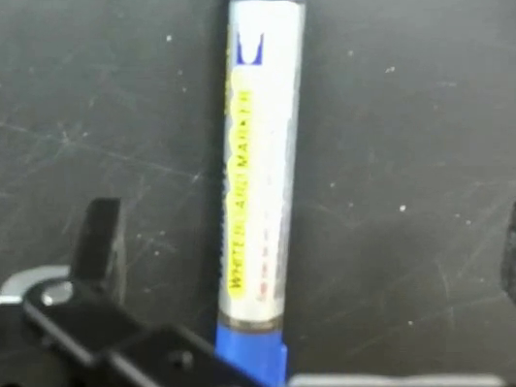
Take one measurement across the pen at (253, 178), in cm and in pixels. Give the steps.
True size ≈ 1.8 cm
Endpoints: (224, 177), (293, 180)
Size in pixels = √((293 - 224)² + (180 - 177)²) = 69 px
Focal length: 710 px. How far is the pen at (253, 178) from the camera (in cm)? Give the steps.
Depth = focal length · true size / size in pixels = 710 · 1.8 / 69 = 18.5 cm
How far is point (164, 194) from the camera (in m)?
0.194
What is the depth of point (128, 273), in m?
0.198
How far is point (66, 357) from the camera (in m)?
0.102
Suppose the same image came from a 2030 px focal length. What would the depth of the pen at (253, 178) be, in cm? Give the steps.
Depth = focal length · true size / size in pixels = 2030 · 1.8 / 69 = 53.0 cm
